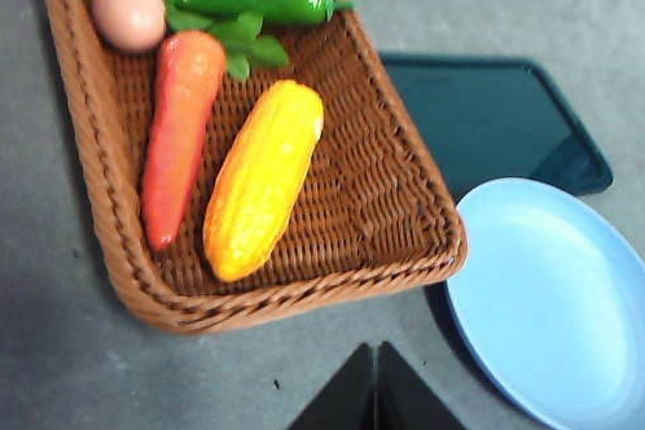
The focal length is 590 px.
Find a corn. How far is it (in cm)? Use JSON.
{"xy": [260, 178], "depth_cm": 31.9}
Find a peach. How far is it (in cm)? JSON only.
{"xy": [127, 11], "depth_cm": 35.1}
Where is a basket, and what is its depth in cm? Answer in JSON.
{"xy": [393, 236], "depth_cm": 37.0}
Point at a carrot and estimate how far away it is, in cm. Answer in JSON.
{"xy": [181, 130], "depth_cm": 32.9}
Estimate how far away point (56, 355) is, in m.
0.28
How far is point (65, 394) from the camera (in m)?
0.27
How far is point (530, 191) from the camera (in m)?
0.47
